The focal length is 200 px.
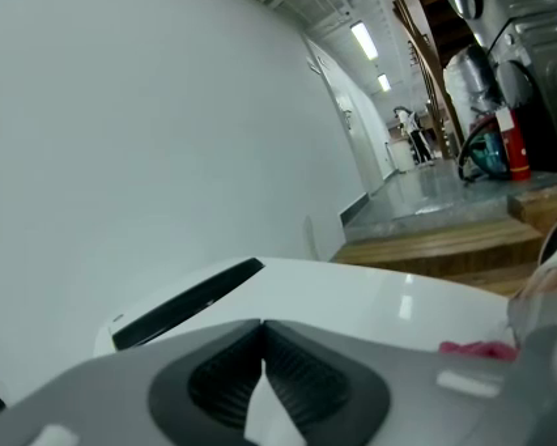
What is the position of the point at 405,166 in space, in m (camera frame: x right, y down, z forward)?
(2.862, -1.236, 3.978)

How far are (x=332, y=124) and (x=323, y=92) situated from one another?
427 millimetres

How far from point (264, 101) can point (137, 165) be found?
75.8 centimetres

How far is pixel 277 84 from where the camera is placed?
108.5cm

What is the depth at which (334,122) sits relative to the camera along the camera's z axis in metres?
1.702

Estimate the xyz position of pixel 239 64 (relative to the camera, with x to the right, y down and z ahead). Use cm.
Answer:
(-18.5, -83.1, 85.2)

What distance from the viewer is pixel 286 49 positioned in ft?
4.511

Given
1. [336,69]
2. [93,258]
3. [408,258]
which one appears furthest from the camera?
[336,69]

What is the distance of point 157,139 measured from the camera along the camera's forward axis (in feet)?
1.612

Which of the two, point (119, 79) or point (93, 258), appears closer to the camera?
point (93, 258)

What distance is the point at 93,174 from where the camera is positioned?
0.353 m

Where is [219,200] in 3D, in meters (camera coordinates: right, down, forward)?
(-0.194, -0.073, 0.623)

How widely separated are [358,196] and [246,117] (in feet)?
4.156

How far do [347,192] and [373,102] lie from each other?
4524 millimetres

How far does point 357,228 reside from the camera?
1.278 meters

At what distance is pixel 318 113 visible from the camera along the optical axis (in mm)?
1458

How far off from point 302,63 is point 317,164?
1154 mm

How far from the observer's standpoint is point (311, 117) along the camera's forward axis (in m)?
1.339

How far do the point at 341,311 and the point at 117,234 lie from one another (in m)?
0.492

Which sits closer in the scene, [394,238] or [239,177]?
[239,177]

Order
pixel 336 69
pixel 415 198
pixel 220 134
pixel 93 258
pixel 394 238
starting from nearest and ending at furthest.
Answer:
pixel 93 258, pixel 220 134, pixel 394 238, pixel 415 198, pixel 336 69

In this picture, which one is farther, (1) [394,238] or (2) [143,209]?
(1) [394,238]

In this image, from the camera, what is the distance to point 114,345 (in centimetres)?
18.8
